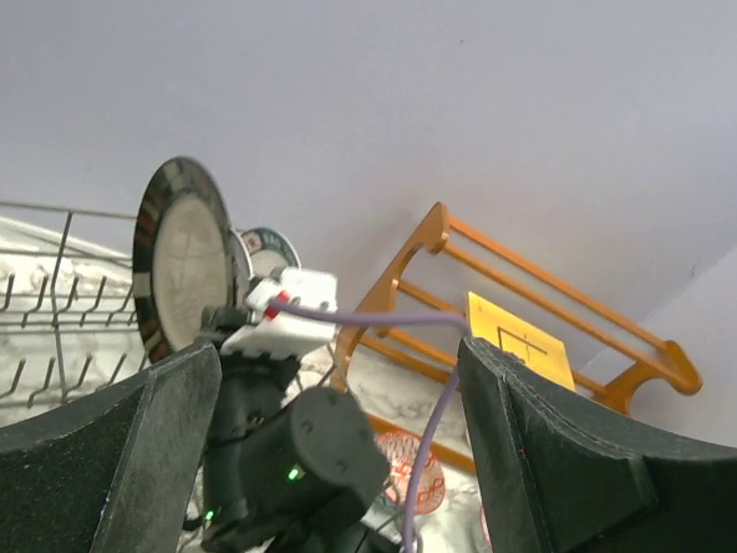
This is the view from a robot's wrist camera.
(1) How far away from the viewer does the spot at (468,101) sit? A rough figure will do.
Solution: Looks like 65cm.
(2) The spot at (273,526) — depth? A rough figure will do.
Solution: Roughly 28cm.
(3) At what distance from the camera does the spot at (696,422) appear? A rough figure will do.
Solution: Estimated at 81cm.
